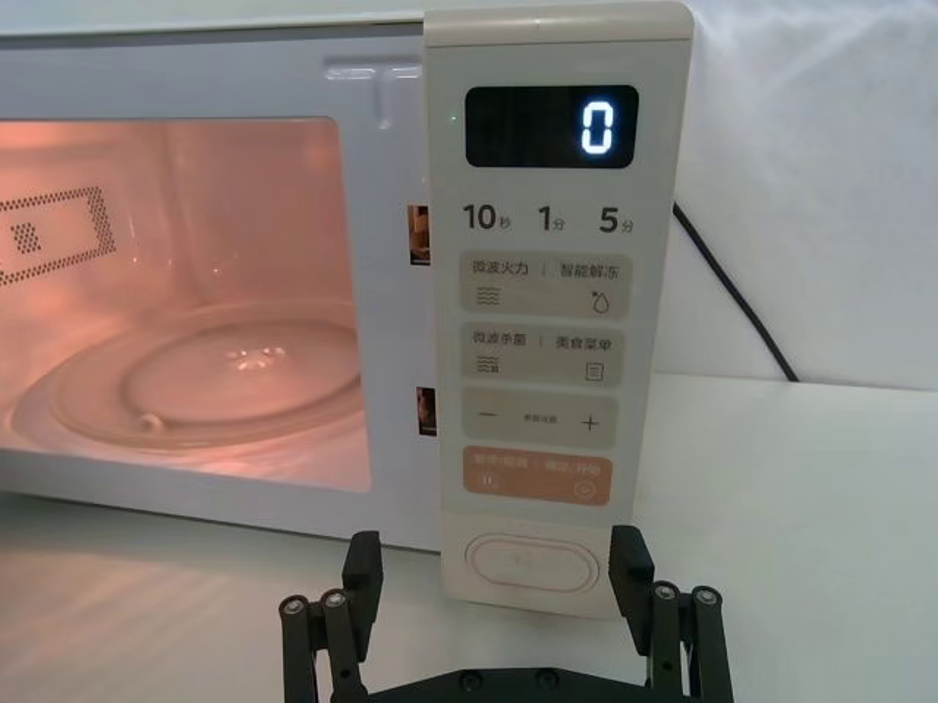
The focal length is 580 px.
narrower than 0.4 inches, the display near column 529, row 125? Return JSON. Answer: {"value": false}
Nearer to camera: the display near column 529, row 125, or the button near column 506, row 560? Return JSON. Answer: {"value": "display"}
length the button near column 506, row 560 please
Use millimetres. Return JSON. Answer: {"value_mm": 56}
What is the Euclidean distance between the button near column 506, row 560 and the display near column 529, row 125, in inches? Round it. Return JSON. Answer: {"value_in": 7}
